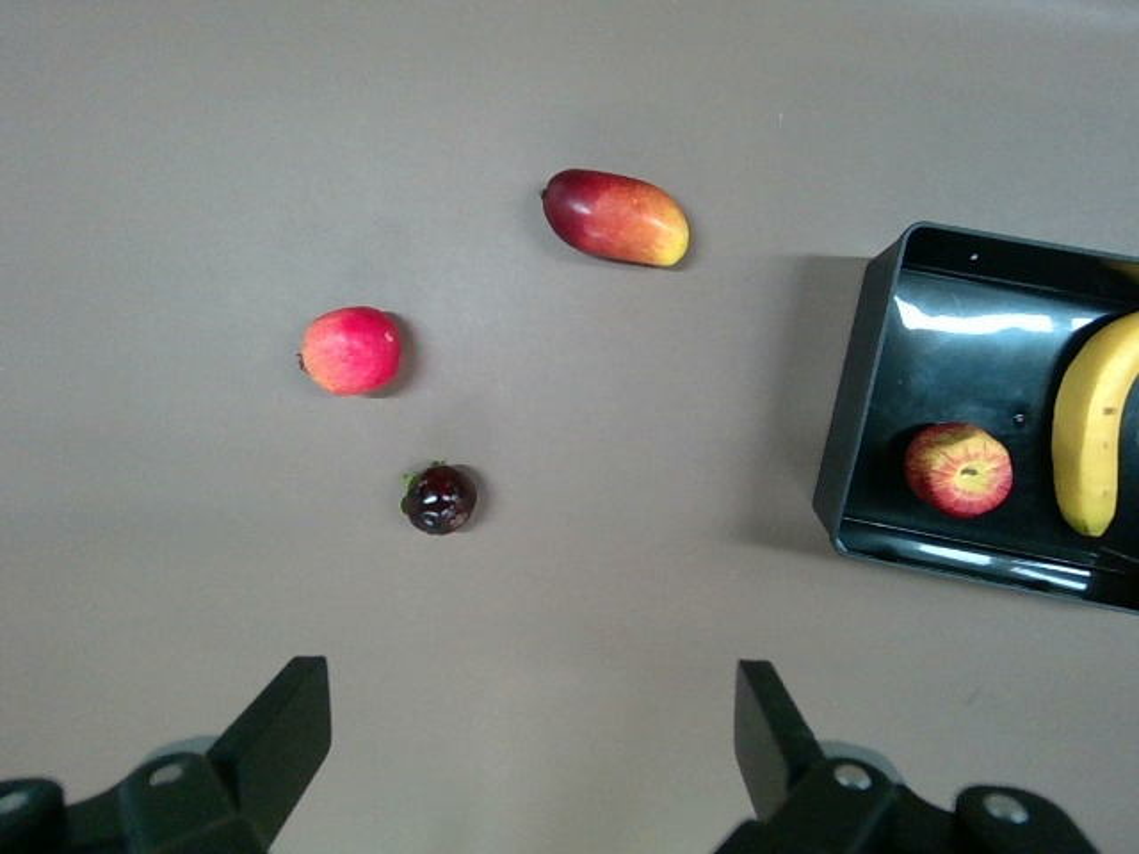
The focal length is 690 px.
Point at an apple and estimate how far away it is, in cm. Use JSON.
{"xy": [958, 470], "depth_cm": 51.7}
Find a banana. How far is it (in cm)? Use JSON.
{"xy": [1097, 381], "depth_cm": 52.1}
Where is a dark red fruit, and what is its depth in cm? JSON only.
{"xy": [440, 497], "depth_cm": 57.9}
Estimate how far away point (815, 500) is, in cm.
59.2
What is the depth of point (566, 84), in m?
0.58
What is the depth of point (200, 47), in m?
0.60
